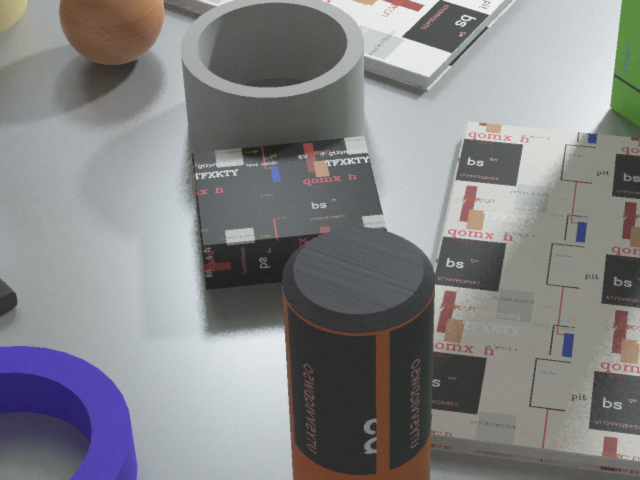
[INFO] the spot at (339,381) observed depth: 0.560 m
[INFO] 3D distance between the spot at (439,350) and the box at (278,204): 0.108 m
[INFO] the box at (278,204) distance from lens: 0.755 m
[INFO] depth to the spot at (442,450): 0.674 m
[INFO] closer to camera (the spot at (306,368) vs the spot at (41,299)): the spot at (306,368)
[INFO] sensor-to-spot at (434,367) distance: 0.698 m
[INFO] the spot at (439,350) depth estimate: 0.706 m
